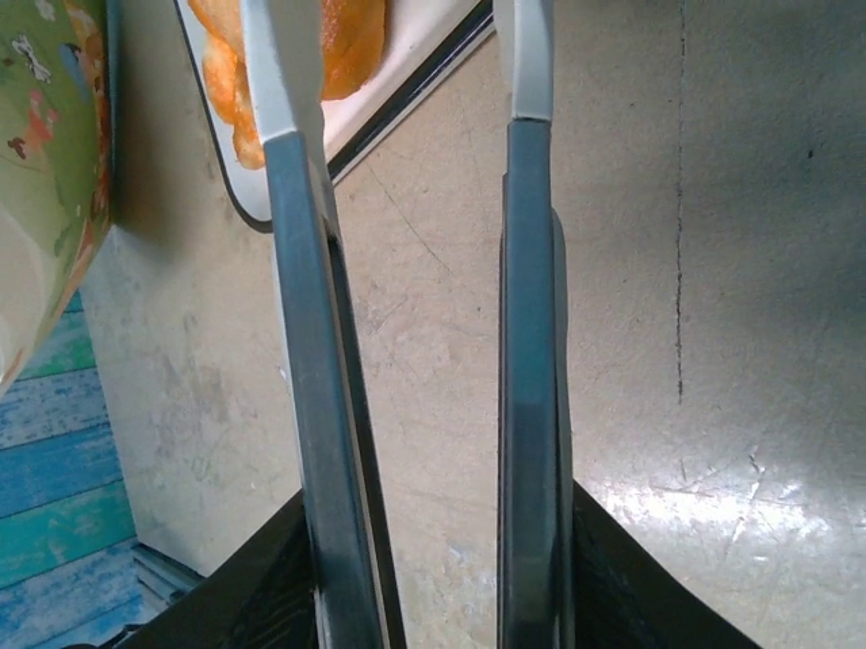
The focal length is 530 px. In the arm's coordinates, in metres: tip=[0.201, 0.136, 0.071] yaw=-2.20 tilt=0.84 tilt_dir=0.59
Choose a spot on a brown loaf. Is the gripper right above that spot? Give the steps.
Brown loaf: at (353, 23)
Spot straight below the gripper: (629, 401)
Offset right in the picture ≈ -0.083 m
Offset up in the picture ≈ 0.106 m
Picture right, in the arm's axes = (cos(yaw), sin(yaw)) = (cos(-2.20), sin(-2.20)) = (-0.589, -0.808)
Picture up, in the arm's axes = (-sin(yaw), cos(yaw)) = (0.808, -0.589)
Move = offset right × picture right + offset up × picture up = -0.083 × (-0.589, -0.808) + 0.106 × (0.808, -0.589) = (0.135, 0.005) m
New position = tip + move = (0.201, 0.136) + (0.135, 0.005) = (0.336, 0.141) m
Length of the move = √(0.135² + 0.005²) = 0.135 m
Lined up (within 0.02 m)? 0.135 ≥ 0.02, so no
